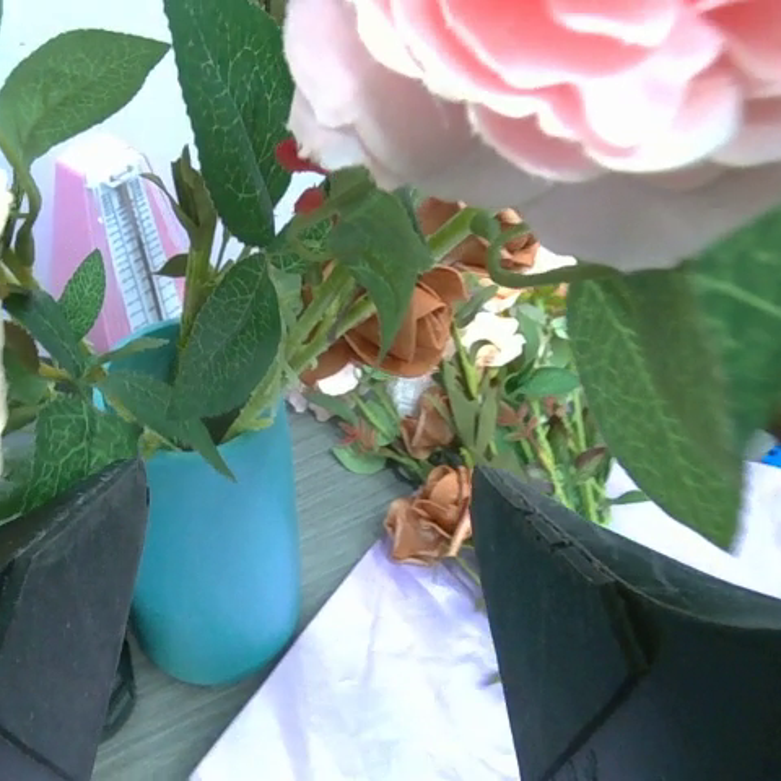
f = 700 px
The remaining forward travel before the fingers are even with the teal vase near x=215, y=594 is 2.1 in.
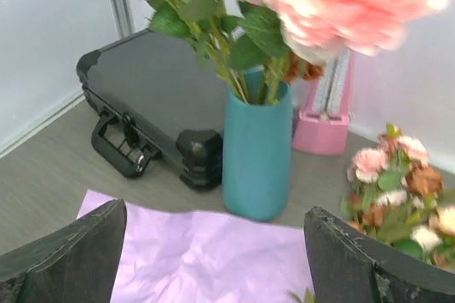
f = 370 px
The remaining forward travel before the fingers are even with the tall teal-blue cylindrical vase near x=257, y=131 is 8.8 in.
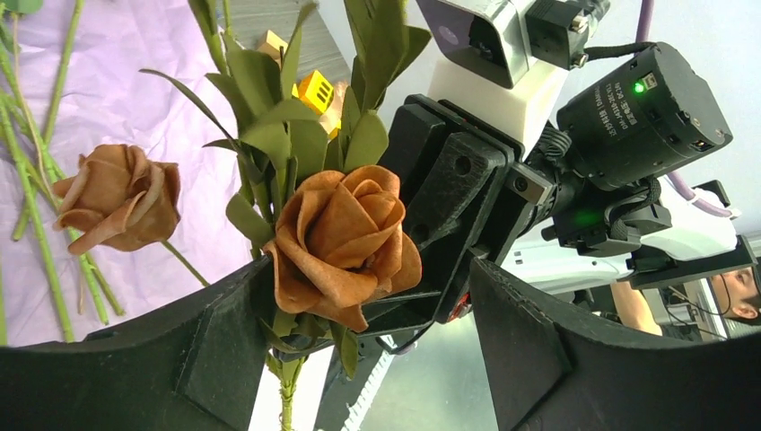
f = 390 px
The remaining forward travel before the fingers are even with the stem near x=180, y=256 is 4.6 in.
